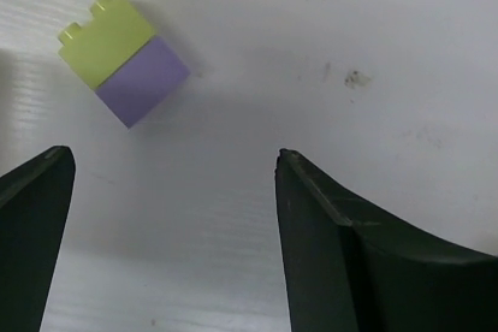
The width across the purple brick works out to 2.0 centimetres.
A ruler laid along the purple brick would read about 3.2 centimetres.
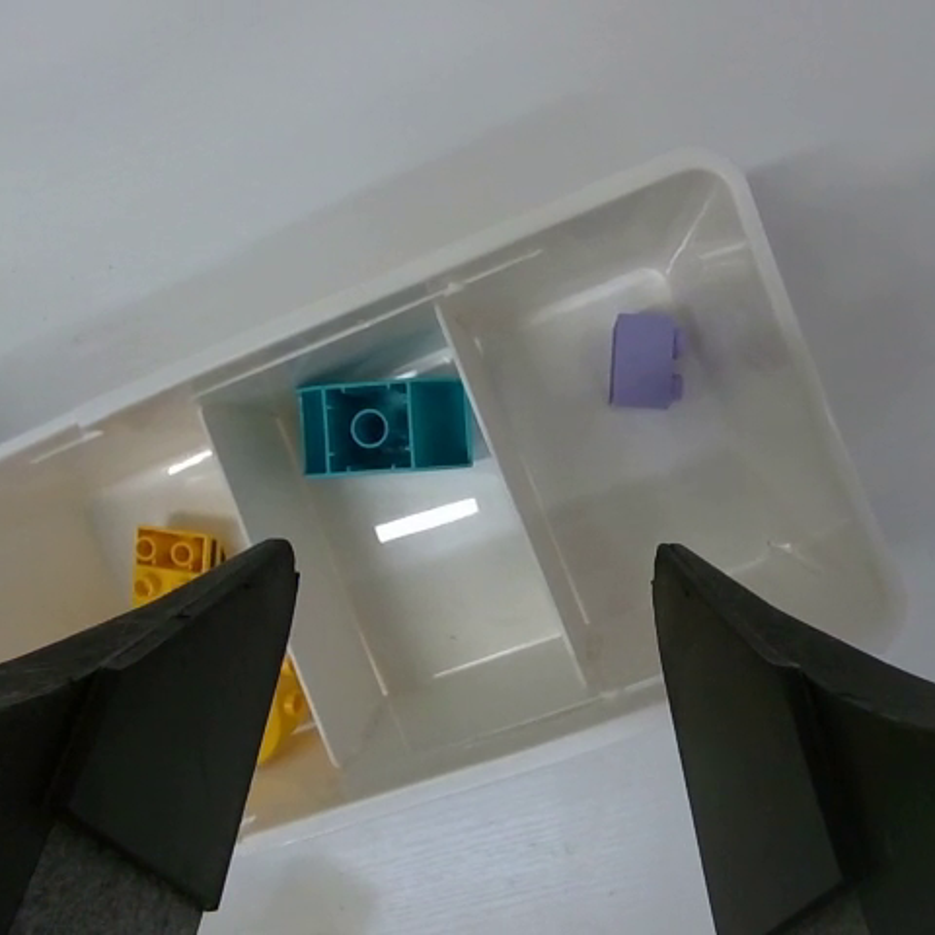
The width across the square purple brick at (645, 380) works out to 2.2 centimetres.
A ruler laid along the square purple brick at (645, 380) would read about 3.2 centimetres.
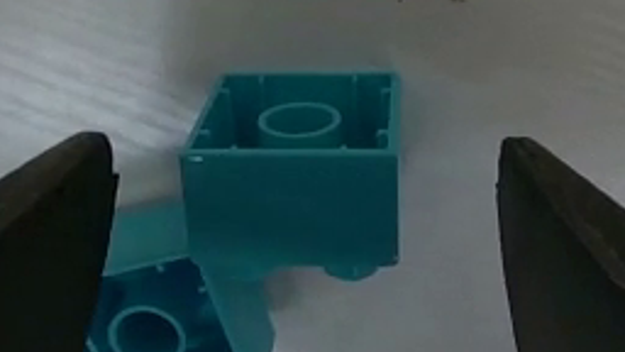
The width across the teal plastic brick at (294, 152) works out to 3.1 centimetres.
